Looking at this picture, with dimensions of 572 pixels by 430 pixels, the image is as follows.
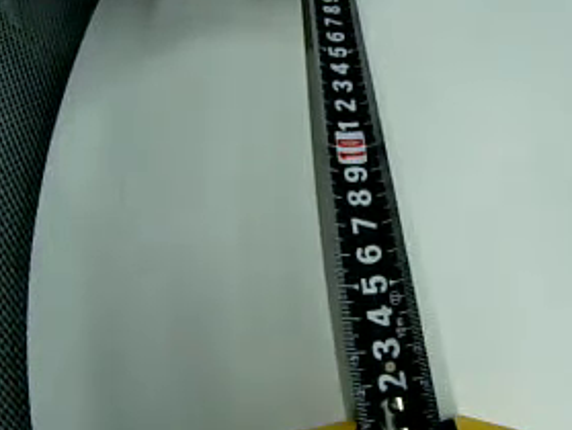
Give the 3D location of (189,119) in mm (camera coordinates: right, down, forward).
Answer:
(-44, -41, 188)

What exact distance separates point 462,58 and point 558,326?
0.387 feet

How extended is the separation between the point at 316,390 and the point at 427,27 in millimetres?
159

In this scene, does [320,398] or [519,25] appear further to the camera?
[519,25]

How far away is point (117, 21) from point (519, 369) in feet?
0.898

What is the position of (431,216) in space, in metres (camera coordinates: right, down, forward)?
(0.050, 0.000, 0.145)

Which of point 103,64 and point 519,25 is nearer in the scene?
point 519,25

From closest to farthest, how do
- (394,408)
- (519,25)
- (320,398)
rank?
(394,408)
(320,398)
(519,25)

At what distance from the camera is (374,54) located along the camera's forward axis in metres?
0.178

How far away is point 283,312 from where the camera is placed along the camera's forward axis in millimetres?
146

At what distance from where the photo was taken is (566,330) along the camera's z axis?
118 mm

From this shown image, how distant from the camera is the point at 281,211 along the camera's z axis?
0.159 metres

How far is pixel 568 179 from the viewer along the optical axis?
136mm

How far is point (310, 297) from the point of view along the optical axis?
0.145m

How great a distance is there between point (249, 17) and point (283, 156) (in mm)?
89

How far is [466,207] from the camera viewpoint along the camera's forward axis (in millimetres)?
142

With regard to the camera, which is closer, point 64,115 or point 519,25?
point 519,25

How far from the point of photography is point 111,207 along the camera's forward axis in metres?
0.180

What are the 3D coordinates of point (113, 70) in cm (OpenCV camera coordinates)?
(-9.9, -7.6, 21.7)

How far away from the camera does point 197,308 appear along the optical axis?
0.505ft

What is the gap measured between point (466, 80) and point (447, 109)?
0.69 inches

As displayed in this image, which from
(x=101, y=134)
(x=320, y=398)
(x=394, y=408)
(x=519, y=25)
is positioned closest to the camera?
(x=394, y=408)

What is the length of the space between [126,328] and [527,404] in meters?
0.146
